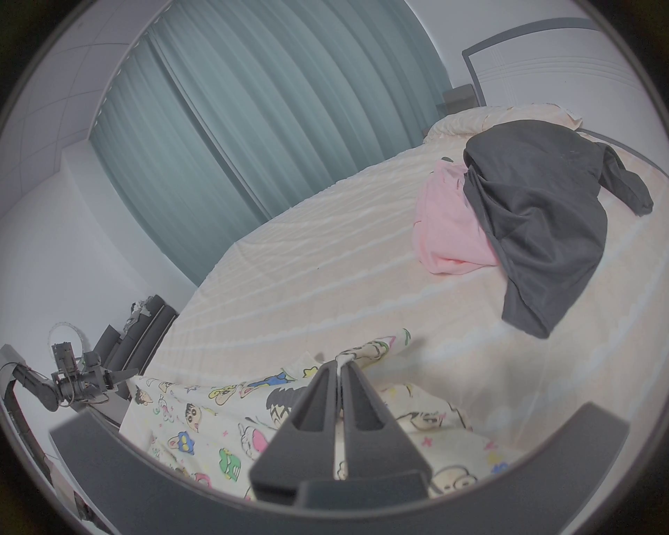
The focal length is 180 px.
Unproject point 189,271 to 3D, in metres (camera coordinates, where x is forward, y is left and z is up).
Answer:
(1.901, 1.817, -0.048)

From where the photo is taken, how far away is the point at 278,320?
314 millimetres

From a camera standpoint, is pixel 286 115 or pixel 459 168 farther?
pixel 286 115

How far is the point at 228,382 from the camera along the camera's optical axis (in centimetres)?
25.2

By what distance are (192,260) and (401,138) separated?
2.39m

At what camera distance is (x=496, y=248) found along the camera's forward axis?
0.15 meters

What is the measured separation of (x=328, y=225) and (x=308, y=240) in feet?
0.24

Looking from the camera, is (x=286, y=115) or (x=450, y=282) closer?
(x=450, y=282)

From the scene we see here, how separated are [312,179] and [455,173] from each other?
120.0 centimetres

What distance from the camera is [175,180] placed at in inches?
47.83

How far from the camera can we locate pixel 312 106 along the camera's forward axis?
0.94m

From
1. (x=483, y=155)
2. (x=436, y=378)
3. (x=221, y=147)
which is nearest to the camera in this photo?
(x=436, y=378)

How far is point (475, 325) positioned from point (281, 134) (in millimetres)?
1430

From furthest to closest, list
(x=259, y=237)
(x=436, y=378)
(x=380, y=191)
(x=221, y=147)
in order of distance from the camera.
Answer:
(x=221, y=147), (x=259, y=237), (x=380, y=191), (x=436, y=378)

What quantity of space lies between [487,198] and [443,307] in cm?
14.2

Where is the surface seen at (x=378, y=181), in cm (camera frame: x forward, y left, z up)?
(61.9, -16.7, 32.0)

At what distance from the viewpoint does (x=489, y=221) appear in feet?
0.54

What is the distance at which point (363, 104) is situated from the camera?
91.7 cm

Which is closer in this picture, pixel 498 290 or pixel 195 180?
pixel 498 290

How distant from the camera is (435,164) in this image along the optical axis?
0.49m

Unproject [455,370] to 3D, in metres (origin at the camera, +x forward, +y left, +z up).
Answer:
(0.128, -0.109, -0.092)

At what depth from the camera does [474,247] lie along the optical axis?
180 millimetres

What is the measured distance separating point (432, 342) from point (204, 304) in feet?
2.55
